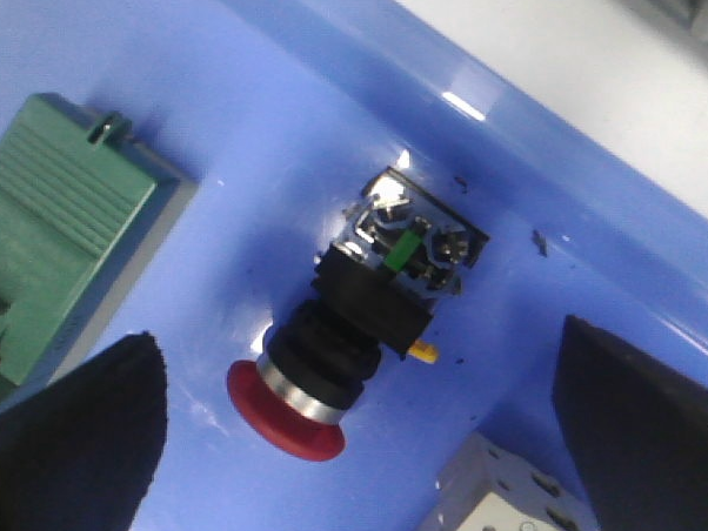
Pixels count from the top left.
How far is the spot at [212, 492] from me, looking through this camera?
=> Maybe 0.196 metres.
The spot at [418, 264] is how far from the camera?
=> It's about 0.150 metres away.
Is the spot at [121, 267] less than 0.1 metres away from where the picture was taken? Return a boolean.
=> false
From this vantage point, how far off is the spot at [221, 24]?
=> Around 0.178 metres.
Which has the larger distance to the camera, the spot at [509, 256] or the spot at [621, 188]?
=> I think the spot at [509, 256].
